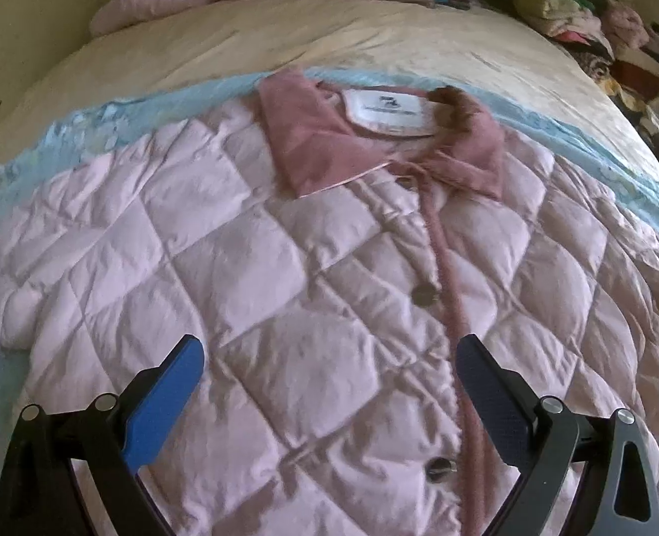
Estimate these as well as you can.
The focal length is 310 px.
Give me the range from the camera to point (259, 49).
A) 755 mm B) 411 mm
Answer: B
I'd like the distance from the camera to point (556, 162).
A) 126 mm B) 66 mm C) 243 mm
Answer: C
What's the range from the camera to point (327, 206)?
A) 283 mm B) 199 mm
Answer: B
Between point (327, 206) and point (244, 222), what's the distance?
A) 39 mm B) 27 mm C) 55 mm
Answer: C
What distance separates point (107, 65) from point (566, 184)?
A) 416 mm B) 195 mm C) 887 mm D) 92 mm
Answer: C
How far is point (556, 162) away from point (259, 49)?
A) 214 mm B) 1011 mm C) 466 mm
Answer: C
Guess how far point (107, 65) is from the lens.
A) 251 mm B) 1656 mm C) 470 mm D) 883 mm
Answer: C
